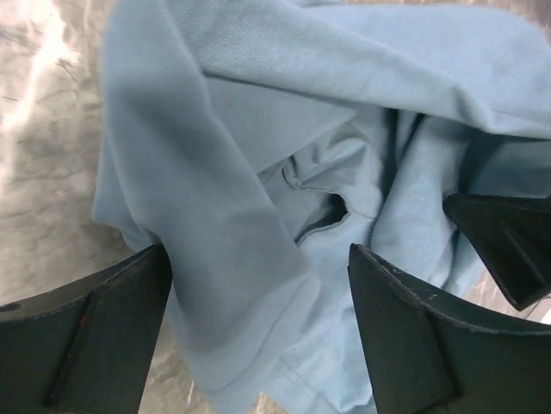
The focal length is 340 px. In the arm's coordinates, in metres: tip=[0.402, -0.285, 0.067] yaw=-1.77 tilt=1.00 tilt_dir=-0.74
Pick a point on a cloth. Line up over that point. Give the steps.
Cloth: pixel (280, 133)
Where the gripper would land: (254, 247)
Gap right in the picture ≈ 0.026 m
Gap up in the picture ≈ 0.055 m
Picture right, in the arm's axes = (cos(yaw), sin(yaw)) = (cos(-1.77), sin(-1.77)) = (-0.198, -0.980)
Picture up, in the arm's axes = (-sin(yaw), cos(yaw)) = (0.980, -0.198)
Move = gap right × picture right + gap up × picture up = 0.026 × (-0.198, -0.980) + 0.055 × (0.980, -0.198) = (0.049, -0.036) m
Goal = tip + move = (0.402, -0.285) + (0.049, -0.036) = (0.451, -0.321) m
Length of the move = √(0.049² + (-0.036)²) = 0.061 m
Lined up already (within 0.02 m)? 0.061 ≥ 0.02, so no
